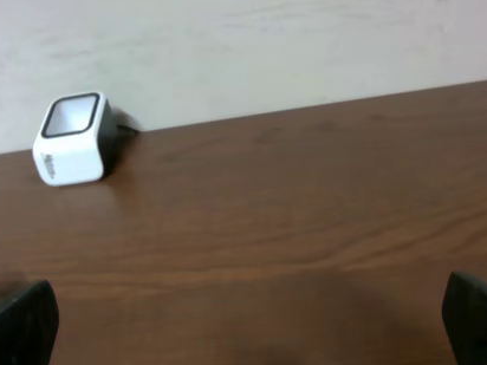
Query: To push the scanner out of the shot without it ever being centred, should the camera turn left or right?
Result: right
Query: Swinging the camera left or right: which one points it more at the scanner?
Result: left
